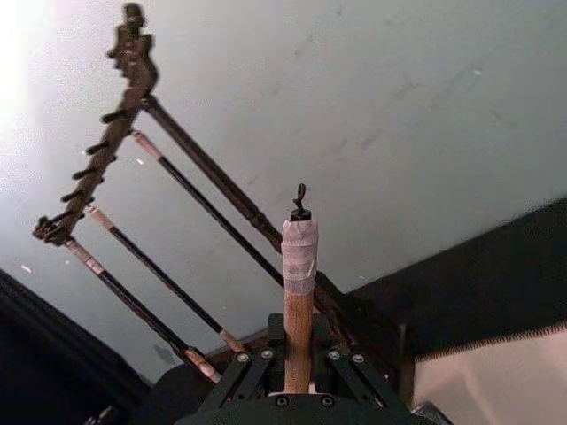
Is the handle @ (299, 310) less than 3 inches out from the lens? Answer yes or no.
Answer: No
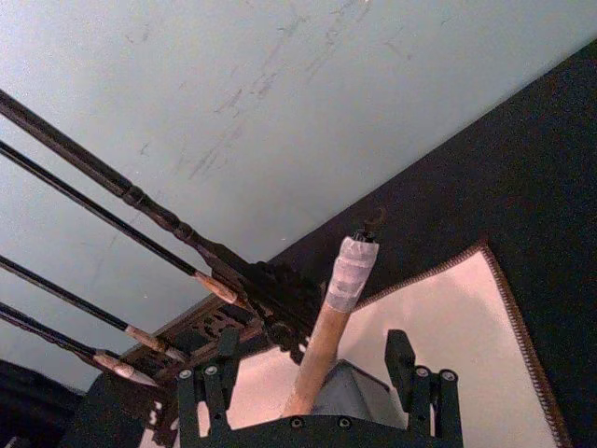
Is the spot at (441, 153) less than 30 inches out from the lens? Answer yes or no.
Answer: Yes
